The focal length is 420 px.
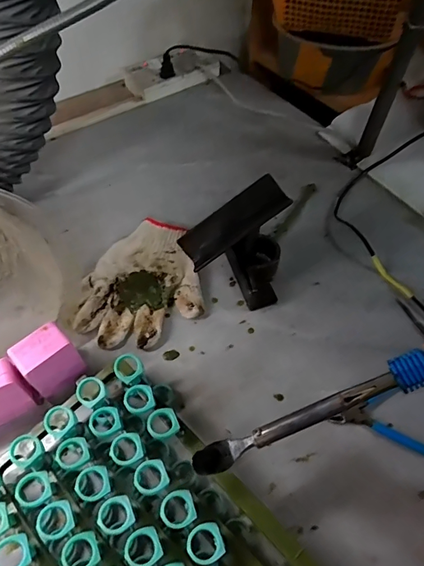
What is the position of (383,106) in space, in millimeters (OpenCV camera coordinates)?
(265, -272, 647)

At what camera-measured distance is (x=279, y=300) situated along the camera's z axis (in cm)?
53.2

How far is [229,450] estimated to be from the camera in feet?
1.148

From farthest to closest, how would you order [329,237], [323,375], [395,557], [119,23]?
[119,23] > [329,237] > [323,375] > [395,557]

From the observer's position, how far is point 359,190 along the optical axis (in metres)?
0.684

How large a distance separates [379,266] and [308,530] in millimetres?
333

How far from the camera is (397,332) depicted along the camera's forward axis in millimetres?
502

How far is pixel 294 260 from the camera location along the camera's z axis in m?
0.564

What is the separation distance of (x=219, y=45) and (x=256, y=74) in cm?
10.4

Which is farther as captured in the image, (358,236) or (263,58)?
(263,58)

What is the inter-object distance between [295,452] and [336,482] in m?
0.046

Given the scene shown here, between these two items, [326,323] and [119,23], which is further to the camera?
[119,23]

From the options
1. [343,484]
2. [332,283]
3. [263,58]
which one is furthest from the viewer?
[263,58]

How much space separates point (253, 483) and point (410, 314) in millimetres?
283

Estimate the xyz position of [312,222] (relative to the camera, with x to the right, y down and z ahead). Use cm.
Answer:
(15.2, -9.3, 63.7)

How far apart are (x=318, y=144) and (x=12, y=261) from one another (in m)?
0.529

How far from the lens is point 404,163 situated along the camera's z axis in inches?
26.54

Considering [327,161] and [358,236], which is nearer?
[358,236]

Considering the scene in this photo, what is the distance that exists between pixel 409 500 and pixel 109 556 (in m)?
0.276

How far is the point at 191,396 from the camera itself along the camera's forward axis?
457 mm

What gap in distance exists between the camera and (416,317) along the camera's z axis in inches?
20.45

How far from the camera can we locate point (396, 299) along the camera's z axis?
53.1cm

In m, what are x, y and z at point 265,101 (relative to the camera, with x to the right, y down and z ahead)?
(0.102, -0.346, 0.802)
